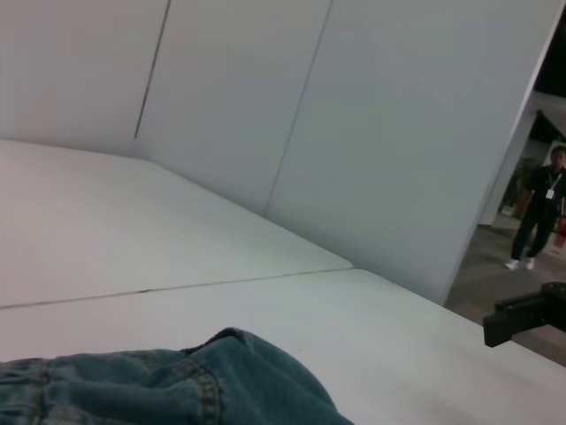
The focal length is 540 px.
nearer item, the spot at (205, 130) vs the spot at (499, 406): The spot at (499, 406).
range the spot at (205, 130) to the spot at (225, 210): 24 centimeters.
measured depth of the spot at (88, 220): 69 centimeters.
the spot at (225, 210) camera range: 98 centimeters.
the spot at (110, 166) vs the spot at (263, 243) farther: The spot at (110, 166).
